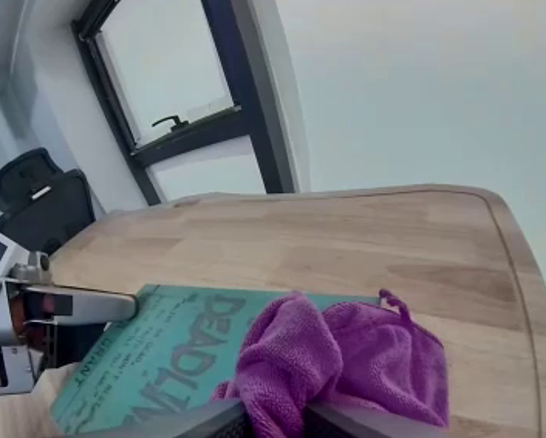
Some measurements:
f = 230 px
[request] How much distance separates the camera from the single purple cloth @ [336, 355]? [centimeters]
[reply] Its depth is about 8.6 cm.
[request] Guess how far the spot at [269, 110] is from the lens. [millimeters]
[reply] It's 761 mm away.
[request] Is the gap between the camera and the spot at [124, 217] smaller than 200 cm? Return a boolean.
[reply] true
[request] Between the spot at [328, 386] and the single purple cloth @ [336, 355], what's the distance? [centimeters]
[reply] They're about 1.5 cm apart.
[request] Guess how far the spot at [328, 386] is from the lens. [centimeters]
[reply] 8.1 cm from the camera.
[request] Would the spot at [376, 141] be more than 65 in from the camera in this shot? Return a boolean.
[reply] false
